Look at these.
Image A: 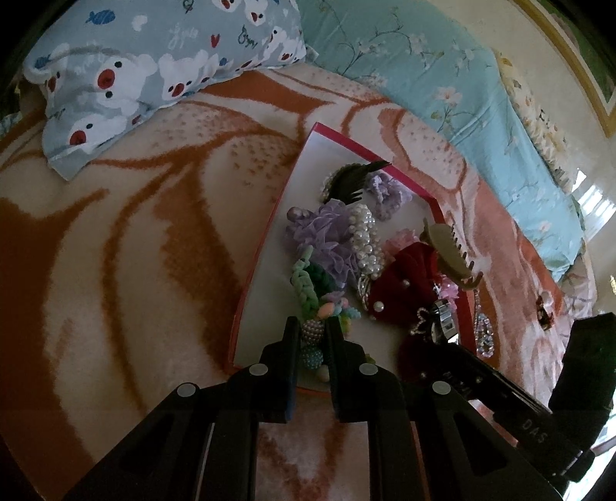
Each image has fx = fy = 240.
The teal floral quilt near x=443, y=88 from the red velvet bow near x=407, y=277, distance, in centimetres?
50.7
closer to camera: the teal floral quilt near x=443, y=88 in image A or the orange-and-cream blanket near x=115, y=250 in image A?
orange-and-cream blanket
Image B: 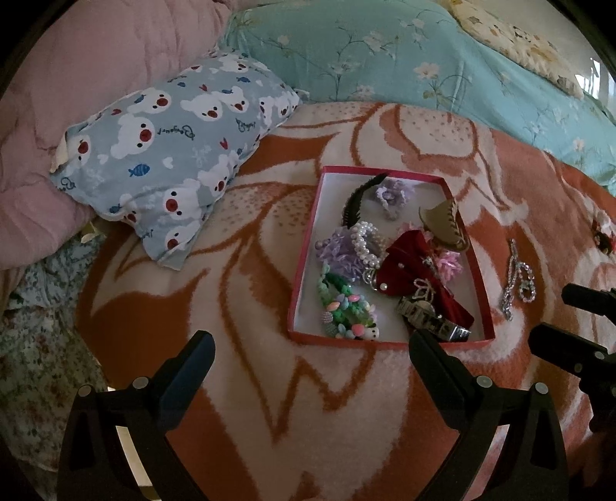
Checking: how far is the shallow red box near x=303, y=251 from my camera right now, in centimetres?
27.9
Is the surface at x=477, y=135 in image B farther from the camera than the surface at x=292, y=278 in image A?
Yes
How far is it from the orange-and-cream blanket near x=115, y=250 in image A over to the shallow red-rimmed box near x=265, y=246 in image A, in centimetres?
10.3
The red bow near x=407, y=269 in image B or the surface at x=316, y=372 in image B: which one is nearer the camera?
surface at x=316, y=372 in image B
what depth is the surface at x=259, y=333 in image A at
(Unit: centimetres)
12.8
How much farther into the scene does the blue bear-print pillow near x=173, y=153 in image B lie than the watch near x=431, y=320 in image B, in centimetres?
6.7
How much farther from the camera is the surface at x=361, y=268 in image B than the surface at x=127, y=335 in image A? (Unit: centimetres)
16.0
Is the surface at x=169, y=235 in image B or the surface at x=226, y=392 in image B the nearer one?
surface at x=226, y=392 in image B
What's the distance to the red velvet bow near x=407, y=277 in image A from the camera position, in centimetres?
17.2
